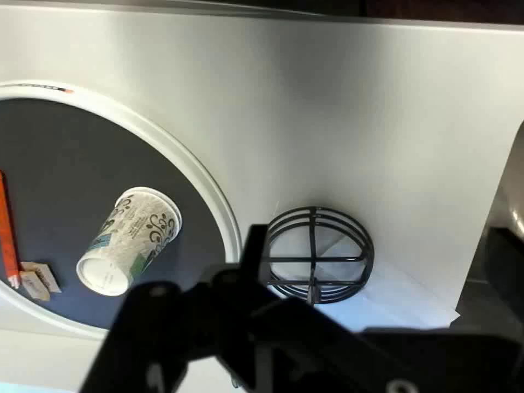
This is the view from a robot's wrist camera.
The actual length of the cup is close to 14.4 cm.
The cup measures 7.4 cm across.
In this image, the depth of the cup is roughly 47.2 cm.
